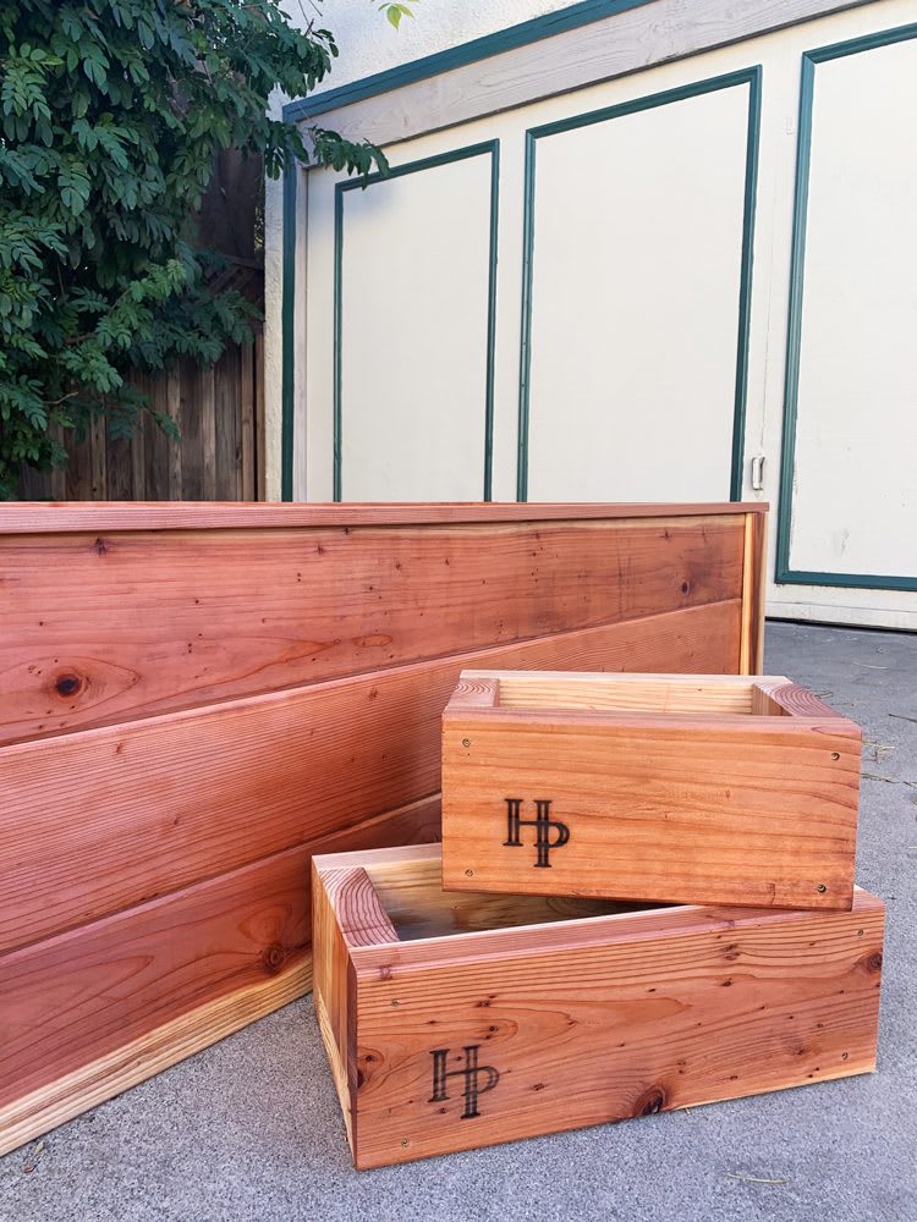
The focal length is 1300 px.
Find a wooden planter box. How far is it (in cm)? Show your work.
Pixel: (567, 1007)
Endpoints: (318, 1007), (876, 1002)
Size in pixels = √((876 − 318)² + (1007 − 1002)²) = 558 px
True size ≈ 41.0 cm
Distance = focal length × true size / size in pixels = 1300 × 41.0 / 558 = 95.5 cm
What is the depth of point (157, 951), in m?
0.988
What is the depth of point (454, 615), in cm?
112.5
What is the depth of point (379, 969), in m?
0.930
